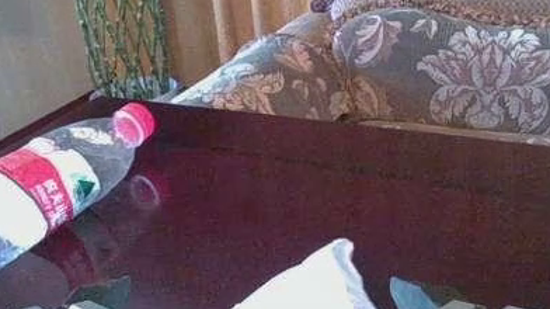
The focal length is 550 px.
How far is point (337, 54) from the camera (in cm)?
139.6
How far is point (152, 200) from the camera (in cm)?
41.0
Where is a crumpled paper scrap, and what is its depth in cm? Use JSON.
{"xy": [310, 294], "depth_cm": 26.6}
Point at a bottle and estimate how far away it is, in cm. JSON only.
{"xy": [18, 209], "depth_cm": 34.4}
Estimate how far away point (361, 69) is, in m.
1.36
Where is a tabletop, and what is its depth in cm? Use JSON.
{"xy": [466, 215], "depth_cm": 33.9}
